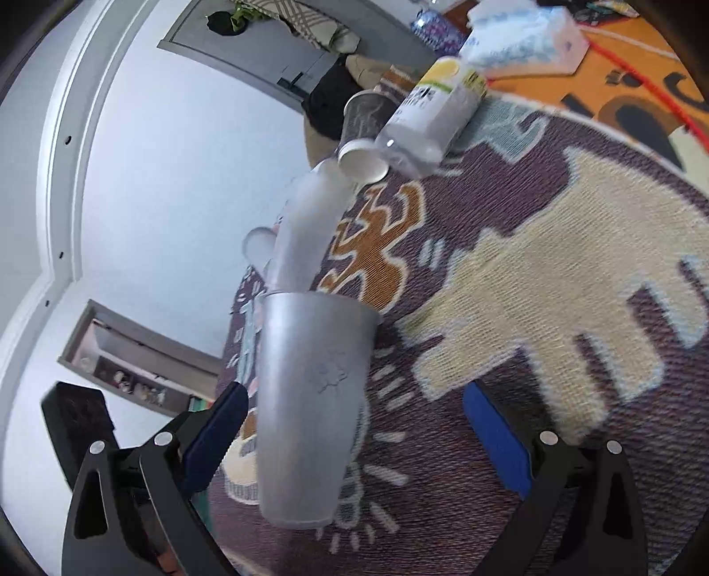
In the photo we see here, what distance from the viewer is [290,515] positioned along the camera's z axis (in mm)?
127

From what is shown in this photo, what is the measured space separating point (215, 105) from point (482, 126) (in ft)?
5.81

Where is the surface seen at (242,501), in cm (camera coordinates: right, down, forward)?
(-14.9, 26.3, 26.7)

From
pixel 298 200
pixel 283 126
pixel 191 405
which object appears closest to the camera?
pixel 298 200

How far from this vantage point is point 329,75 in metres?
0.70

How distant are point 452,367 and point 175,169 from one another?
206.5cm

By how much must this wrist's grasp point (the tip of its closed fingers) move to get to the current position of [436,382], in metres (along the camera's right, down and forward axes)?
(0.044, 0.008, 0.014)

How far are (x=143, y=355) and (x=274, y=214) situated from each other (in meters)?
2.24

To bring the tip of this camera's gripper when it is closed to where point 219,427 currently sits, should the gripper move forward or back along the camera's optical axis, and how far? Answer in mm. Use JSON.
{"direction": "back", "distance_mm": 46}

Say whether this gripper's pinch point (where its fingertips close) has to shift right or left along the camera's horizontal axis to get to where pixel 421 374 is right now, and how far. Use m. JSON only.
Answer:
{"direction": "right", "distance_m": 0.039}

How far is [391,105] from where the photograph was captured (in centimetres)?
30.6

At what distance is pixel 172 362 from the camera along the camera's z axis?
99.57 inches

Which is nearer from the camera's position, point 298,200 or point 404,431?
point 404,431

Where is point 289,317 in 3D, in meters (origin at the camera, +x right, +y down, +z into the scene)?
(-0.037, 0.008, 0.152)

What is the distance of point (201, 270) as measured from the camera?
203.0 centimetres

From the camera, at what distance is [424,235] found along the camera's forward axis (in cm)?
20.5

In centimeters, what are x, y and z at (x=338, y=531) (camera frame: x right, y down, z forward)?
(-1.1, 16.1, 14.2)

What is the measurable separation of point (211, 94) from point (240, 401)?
188.5 cm

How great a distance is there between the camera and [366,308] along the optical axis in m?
0.17

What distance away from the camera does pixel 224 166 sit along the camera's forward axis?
1503 millimetres

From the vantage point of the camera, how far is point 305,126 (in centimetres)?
91.3

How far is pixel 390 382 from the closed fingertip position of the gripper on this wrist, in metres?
0.05

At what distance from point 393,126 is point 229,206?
1847 mm

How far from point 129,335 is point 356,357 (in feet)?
10.41

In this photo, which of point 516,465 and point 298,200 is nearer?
point 516,465

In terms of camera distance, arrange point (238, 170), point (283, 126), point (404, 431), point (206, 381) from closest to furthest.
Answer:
point (404, 431)
point (283, 126)
point (238, 170)
point (206, 381)

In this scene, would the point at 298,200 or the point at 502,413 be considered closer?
the point at 502,413
